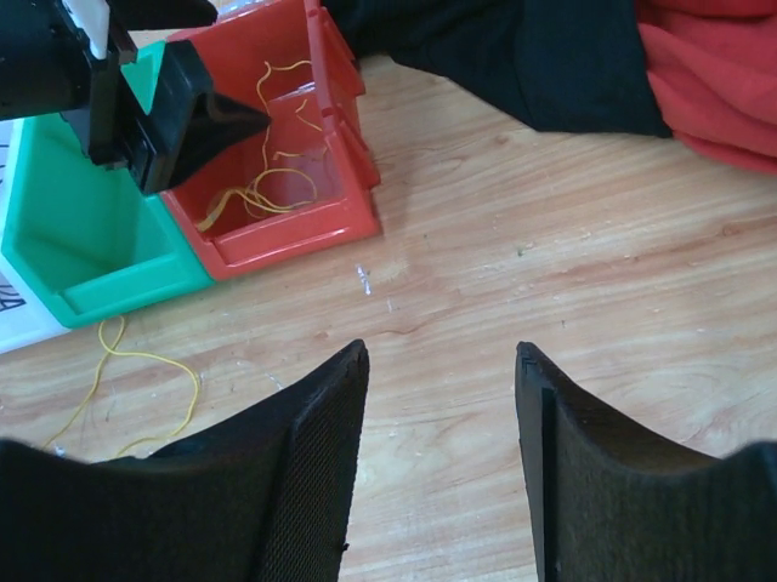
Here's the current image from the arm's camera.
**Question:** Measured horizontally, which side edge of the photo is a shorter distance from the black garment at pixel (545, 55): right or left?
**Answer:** right

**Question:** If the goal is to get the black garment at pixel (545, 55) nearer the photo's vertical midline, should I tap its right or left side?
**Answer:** right

